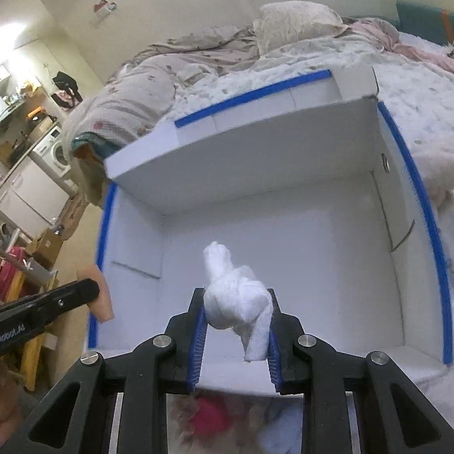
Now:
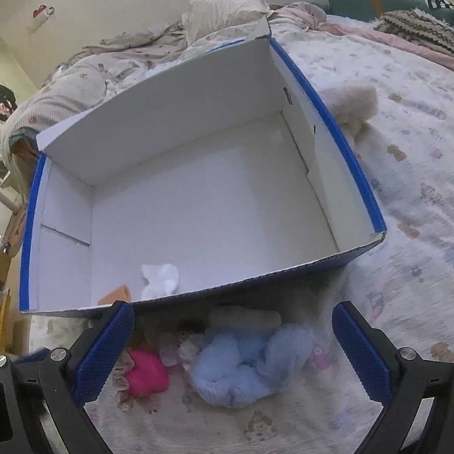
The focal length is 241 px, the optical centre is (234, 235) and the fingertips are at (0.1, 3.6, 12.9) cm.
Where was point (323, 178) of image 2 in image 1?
[409, 274]
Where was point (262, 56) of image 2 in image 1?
[366, 116]
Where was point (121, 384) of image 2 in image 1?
[186, 429]
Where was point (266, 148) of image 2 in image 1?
[354, 214]
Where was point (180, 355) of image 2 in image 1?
[249, 416]
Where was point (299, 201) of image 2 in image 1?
[380, 279]
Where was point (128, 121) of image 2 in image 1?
[212, 164]
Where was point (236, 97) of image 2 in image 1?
[331, 154]
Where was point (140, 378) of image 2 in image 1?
[203, 422]
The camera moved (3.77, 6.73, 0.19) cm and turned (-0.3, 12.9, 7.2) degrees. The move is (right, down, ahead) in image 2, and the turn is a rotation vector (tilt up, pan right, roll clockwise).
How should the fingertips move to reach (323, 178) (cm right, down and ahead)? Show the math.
Same point in image 1: (409, 274)
Lens distortion: too large to triangulate
Depth by eye ≈ 21.1 cm
Right of the camera ≈ 8.4 cm
Down from the camera ≈ -5.4 cm
From the fingertips = (right, down, depth) − fingertips = (8.4, -5.4, 21.1) − (0.1, 3.6, 12.9) = (8.3, -9.0, 8.2) cm
Between the fingers? no
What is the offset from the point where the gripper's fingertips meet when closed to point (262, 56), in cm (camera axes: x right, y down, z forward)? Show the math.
Same point in image 1: (366, 116)
Lens distortion: too large to triangulate
Depth by eye ≈ 20.9 cm
Right of the camera ≈ 3.0 cm
Down from the camera ≈ -19.7 cm
From the fingertips = (right, down, depth) − fingertips = (3.0, -19.7, 20.9) − (0.1, 3.6, 12.9) = (2.9, -23.3, 8.0) cm
Between the fingers? no
